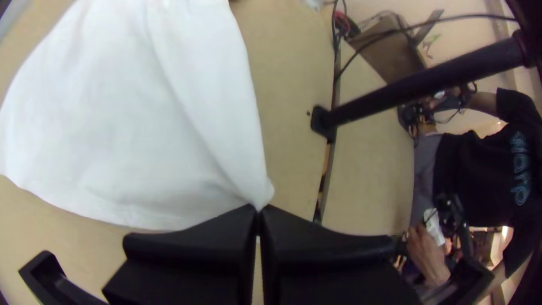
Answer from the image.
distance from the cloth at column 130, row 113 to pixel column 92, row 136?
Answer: ~54 mm
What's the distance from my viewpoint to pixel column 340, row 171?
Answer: ~299 mm
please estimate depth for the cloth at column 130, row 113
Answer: ~182 mm
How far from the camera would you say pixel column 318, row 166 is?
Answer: ~280 mm
